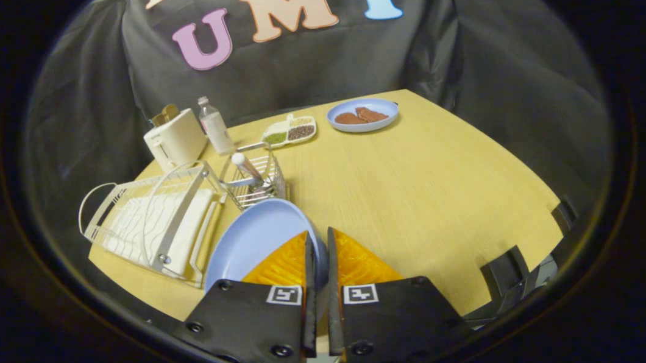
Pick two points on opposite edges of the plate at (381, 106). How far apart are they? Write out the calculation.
Physical size ≈ 19.8 cm
Opposite edges: (327, 118), (398, 112)
Apparent size = √((398 − 327)² + (118 − 112)²) = 71 px
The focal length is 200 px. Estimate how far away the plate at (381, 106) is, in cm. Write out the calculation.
Depth = focal length × physical size / apparent size = 200 × 19.8 / 71 = 55.8 cm
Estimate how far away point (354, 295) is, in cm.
6.0
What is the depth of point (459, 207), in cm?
23.6
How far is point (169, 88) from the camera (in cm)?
70.9
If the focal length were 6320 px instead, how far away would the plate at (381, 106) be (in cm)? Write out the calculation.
Depth = focal length × physical size / apparent size = 6320 × 19.8 / 71 = 1762.5 cm
